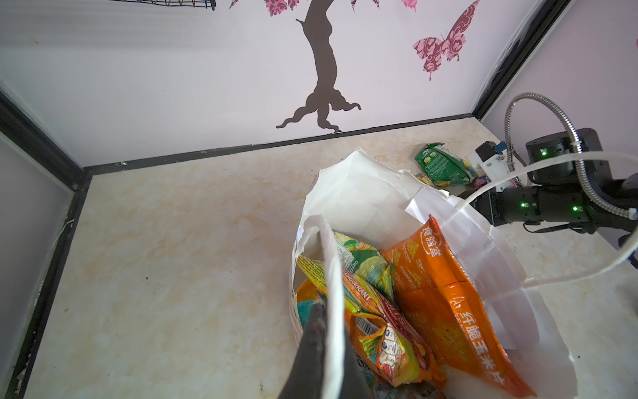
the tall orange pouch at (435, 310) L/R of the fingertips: right
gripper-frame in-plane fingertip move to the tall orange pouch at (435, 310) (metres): 0.110 to the right; 0.105 down
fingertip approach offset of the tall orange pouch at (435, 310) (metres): 0.081
